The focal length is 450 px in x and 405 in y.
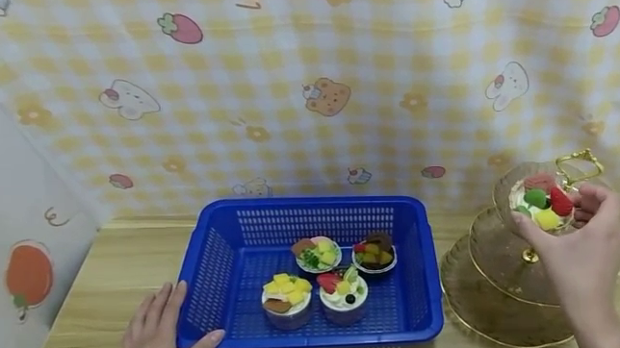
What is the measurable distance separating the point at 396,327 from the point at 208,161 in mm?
405

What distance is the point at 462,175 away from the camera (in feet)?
2.312

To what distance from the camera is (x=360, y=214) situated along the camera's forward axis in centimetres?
73.5

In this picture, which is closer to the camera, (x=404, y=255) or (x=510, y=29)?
(x=510, y=29)

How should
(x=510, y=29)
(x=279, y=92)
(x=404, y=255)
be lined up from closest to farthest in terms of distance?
1. (x=510, y=29)
2. (x=279, y=92)
3. (x=404, y=255)

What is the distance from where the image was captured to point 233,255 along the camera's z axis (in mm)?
749

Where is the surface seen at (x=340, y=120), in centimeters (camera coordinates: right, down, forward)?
(4.5, -8.5, 65.7)

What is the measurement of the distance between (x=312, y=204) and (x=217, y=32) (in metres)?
0.312

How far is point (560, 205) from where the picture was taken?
43.1 cm

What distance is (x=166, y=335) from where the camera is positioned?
55.4 cm

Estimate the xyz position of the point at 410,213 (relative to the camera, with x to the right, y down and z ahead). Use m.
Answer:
(0.158, 0.069, 0.687)

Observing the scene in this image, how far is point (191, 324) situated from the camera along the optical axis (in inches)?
23.75

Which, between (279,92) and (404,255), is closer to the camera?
(279,92)

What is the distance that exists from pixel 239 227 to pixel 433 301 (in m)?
0.345

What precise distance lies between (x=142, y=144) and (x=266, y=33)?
28.5cm

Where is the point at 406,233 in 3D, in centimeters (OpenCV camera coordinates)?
(15.5, 10.7, 70.3)

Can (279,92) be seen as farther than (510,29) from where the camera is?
Yes

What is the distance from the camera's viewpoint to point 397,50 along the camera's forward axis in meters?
0.534

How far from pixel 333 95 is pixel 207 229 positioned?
0.288 meters

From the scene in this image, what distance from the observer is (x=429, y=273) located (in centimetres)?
59.8

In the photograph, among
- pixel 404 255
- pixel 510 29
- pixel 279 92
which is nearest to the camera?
pixel 510 29

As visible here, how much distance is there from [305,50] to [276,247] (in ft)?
1.218

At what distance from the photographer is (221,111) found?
0.652m
